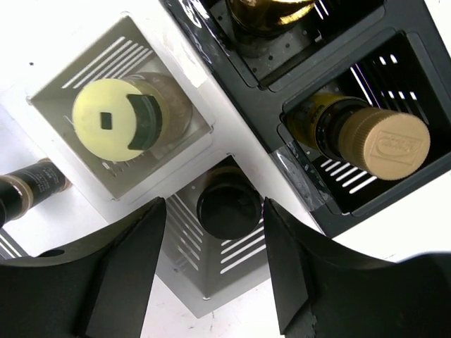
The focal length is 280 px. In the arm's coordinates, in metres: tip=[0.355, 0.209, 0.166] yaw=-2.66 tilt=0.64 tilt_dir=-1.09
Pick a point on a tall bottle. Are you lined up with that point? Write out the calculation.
Tall bottle: at (385, 142)
Where the gripper would land if lowered straight down: (215, 194)
Gap right in the image ≈ 0.071 m
Gap up in the image ≈ 0.039 m
Image right, in the arm's axes = (cos(yaw), sin(yaw)) = (cos(-2.66), sin(-2.66)) = (-0.886, -0.463)
Image up, in the arm's axes = (-sin(yaw), cos(yaw)) = (0.463, -0.886)
Move = gap right × image right + gap up × image up = 0.071 × (-0.886, -0.463) + 0.039 × (0.463, -0.886) = (-0.045, -0.067) m
Target = tip + move = (0.355, 0.209) + (-0.045, -0.067) = (0.310, 0.142) m
Length of the move = √((-0.045)² + (-0.067)²) = 0.081 m
Lined up (within 0.02 m)? 0.081 ≥ 0.02, so no
